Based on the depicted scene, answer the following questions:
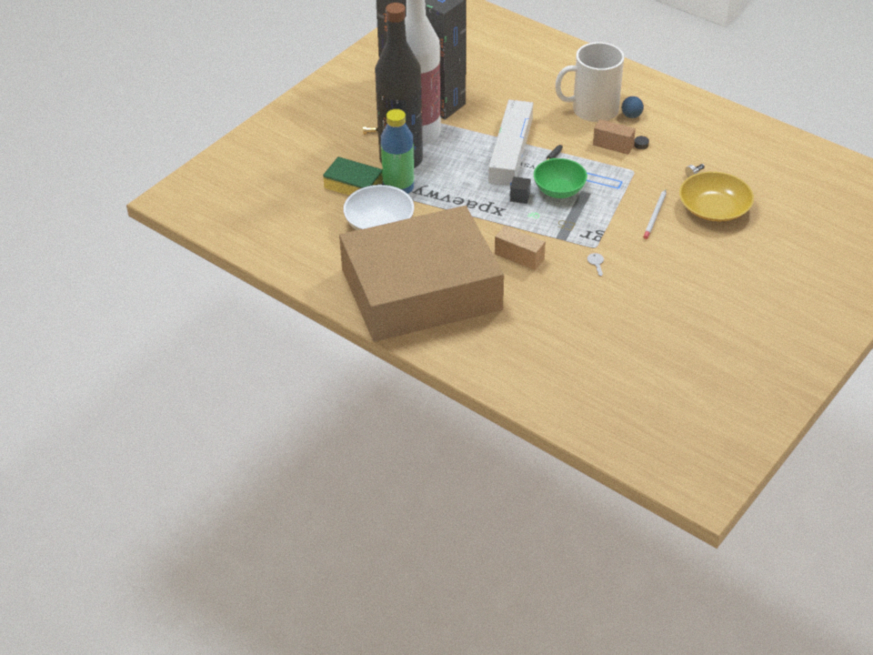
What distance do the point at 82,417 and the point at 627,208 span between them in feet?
4.926

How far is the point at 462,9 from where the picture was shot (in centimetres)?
246.3

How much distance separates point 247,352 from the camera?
344.6 cm

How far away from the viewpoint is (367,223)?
2.380 m

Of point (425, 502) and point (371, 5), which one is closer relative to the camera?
point (425, 502)

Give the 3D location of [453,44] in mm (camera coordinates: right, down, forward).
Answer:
(29, -488, 2489)

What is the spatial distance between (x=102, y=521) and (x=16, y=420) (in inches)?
14.88

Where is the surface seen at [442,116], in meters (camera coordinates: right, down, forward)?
(0.011, -0.376, 2.580)

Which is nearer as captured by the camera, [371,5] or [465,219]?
[465,219]

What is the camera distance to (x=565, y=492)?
10.290ft

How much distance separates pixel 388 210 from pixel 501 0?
7.487 feet

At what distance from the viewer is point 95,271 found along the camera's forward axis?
3653mm

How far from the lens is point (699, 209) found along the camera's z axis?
7.856 ft

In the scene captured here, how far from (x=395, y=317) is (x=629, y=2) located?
261.3 centimetres

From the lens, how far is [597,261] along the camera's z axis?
2.310 metres

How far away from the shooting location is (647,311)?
2232 mm

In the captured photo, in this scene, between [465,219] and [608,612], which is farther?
[608,612]
